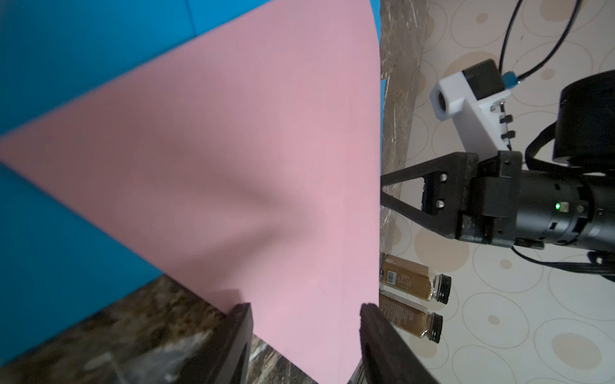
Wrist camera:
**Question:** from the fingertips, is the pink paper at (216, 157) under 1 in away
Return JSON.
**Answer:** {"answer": false}

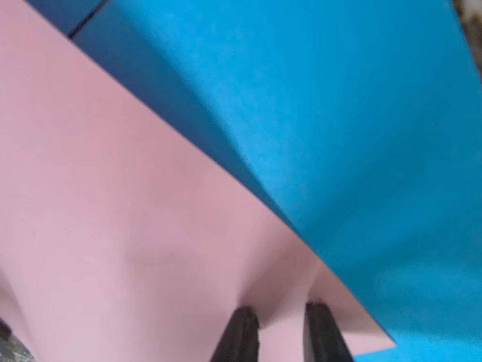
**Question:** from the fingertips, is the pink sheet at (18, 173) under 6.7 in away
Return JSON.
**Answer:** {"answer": true}

